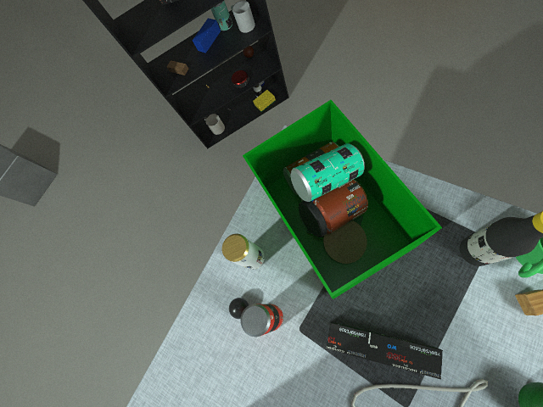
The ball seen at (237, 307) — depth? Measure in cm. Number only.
61.1
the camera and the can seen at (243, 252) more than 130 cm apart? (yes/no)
no
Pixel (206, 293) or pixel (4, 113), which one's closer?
pixel (206, 293)
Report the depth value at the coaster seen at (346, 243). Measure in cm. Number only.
61.0
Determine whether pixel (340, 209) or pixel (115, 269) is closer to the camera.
pixel (340, 209)
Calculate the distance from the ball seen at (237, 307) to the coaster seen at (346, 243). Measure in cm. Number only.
25.6
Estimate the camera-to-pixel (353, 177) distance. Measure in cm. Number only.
54.4
